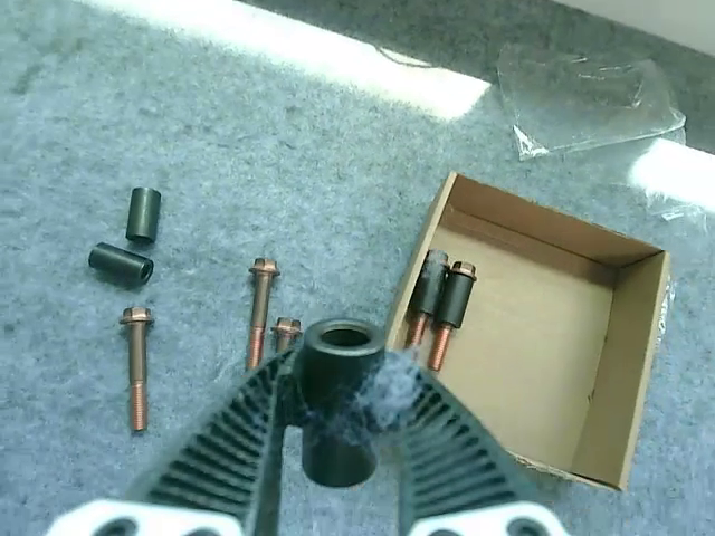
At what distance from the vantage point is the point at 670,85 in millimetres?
418

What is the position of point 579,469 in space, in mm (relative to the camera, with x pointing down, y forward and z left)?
(126, 318, -132)

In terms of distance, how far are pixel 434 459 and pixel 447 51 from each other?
378mm

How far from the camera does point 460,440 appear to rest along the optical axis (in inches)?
3.76

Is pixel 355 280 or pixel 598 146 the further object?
pixel 598 146

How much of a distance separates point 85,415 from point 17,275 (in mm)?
102

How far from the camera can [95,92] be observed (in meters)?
0.362

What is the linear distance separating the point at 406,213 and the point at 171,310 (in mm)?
172

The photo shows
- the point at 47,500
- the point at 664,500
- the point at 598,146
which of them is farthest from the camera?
the point at 598,146

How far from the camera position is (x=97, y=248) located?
318 mm

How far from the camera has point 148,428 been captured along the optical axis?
30.9 cm

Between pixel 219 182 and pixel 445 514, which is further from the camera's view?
pixel 219 182

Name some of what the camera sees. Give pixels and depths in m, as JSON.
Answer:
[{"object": "cardboard box", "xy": [642, 356], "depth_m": 0.301}]

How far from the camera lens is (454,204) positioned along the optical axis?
36.1 cm

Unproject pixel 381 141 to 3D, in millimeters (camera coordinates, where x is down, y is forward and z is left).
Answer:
(-96, 377, -8)

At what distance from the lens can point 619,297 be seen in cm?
35.1

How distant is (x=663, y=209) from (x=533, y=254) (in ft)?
0.374

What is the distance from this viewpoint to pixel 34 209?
0.336 metres
